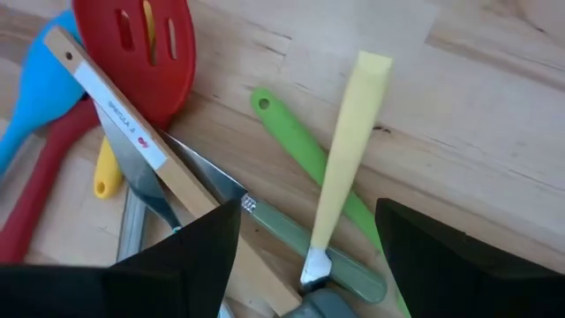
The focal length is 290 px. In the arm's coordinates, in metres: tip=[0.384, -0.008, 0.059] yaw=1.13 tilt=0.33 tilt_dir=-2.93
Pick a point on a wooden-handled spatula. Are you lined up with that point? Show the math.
Wooden-handled spatula: pixel (133, 132)
Where the gripper would land: (320, 184)
Error right in the picture: about -0.108 m
Error up in the picture: about 0.028 m
Picture right, in the arm's axes = (cos(yaw), sin(yaw)) = (cos(1.13), sin(1.13)) = (0.427, 0.904)
Picture up, in the arm's axes = (-sin(yaw), cos(yaw)) = (-0.904, 0.427)
Move = error right * picture right + error up * picture up = -0.108 * (0.427, 0.904) + 0.028 * (-0.904, 0.427) = (-0.071, -0.086) m
Goal = tip + move = (0.384, -0.008) + (-0.071, -0.086) = (0.313, -0.094) m
Length of the move = sqrt((-0.071)^2 + (-0.086)^2) = 0.112 m
Lined up (within 0.02 m)? 0.112 >= 0.02, so no
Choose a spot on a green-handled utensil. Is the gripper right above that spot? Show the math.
Green-handled utensil: pixel (296, 146)
Where the gripper would land: (320, 184)
Error right in the picture: about -0.016 m
Error up in the picture: about 0.020 m
Picture right, in the arm's axes = (cos(yaw), sin(yaw)) = (cos(1.13), sin(1.13)) = (0.427, 0.904)
Picture up, in the arm's axes = (-sin(yaw), cos(yaw)) = (-0.904, 0.427)
Move = error right * picture right + error up * picture up = -0.016 * (0.427, 0.904) + 0.020 * (-0.904, 0.427) = (-0.025, -0.006) m
Goal = tip + move = (0.384, -0.008) + (-0.025, -0.006) = (0.359, -0.014) m
Length of the move = sqrt((-0.025)^2 + (-0.006)^2) = 0.026 m
Lined up (within 0.02 m)? 0.026 >= 0.02, so no
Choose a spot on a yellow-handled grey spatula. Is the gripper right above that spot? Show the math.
Yellow-handled grey spatula: pixel (349, 150)
Where the gripper would land: (320, 184)
Error right in the picture: about 0.015 m
Error up in the picture: about 0.019 m
Picture right, in the arm's axes = (cos(yaw), sin(yaw)) = (cos(1.13), sin(1.13)) = (0.427, 0.904)
Picture up, in the arm's axes = (-sin(yaw), cos(yaw)) = (-0.904, 0.427)
Move = error right * picture right + error up * picture up = 0.015 * (0.427, 0.904) + 0.019 * (-0.904, 0.427) = (-0.011, 0.022) m
Goal = tip + move = (0.384, -0.008) + (-0.011, 0.022) = (0.373, 0.014) m
Length of the move = sqrt((-0.011)^2 + 0.022^2) = 0.025 m
Lined up (within 0.02 m)? 0.025 >= 0.02, so no
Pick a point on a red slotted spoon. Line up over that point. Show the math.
Red slotted spoon: pixel (146, 53)
Where the gripper would land: (320, 184)
Error right in the picture: about -0.106 m
Error up in the picture: about 0.076 m
Picture right, in the arm's axes = (cos(yaw), sin(yaw)) = (cos(1.13), sin(1.13)) = (0.427, 0.904)
Picture up, in the arm's axes = (-sin(yaw), cos(yaw)) = (-0.904, 0.427)
Move = error right * picture right + error up * picture up = -0.106 * (0.427, 0.904) + 0.076 * (-0.904, 0.427) = (-0.114, -0.063) m
Goal = tip + move = (0.384, -0.008) + (-0.114, -0.063) = (0.270, -0.071) m
Length of the move = sqrt((-0.114)^2 + (-0.063)^2) = 0.130 m
Lined up to begin with (within 0.02 m)? 0.130 >= 0.02, so no
